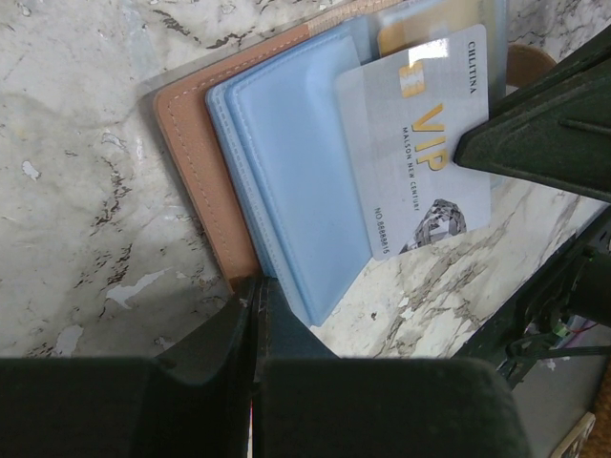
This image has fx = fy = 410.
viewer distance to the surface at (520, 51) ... 19 cm.
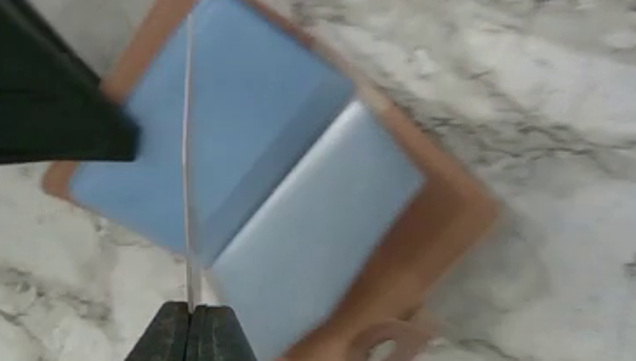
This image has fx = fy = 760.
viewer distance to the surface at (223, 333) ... 12 cm.
